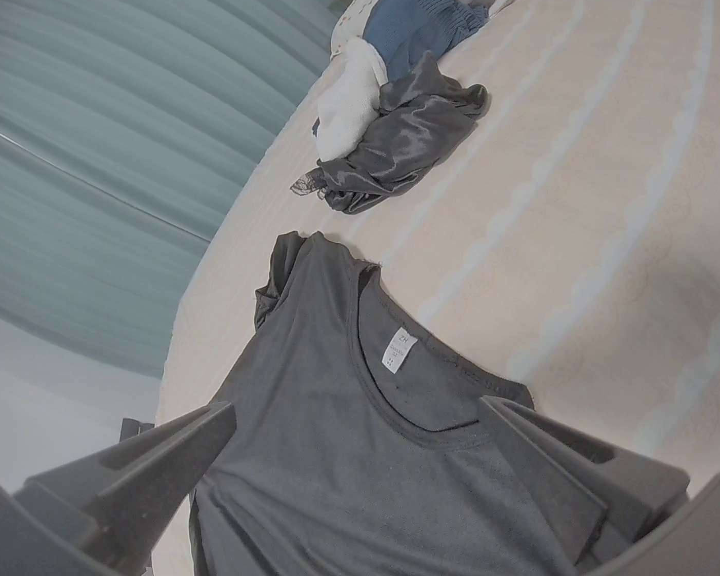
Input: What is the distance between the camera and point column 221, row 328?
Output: approximately 56.2cm
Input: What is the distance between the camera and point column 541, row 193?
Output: approximately 16.1cm
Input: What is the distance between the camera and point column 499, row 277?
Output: approximately 16.9cm
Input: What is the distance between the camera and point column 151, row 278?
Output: approximately 153.8cm
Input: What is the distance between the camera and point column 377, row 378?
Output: approximately 21.1cm
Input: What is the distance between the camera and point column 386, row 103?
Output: approximately 25.0cm
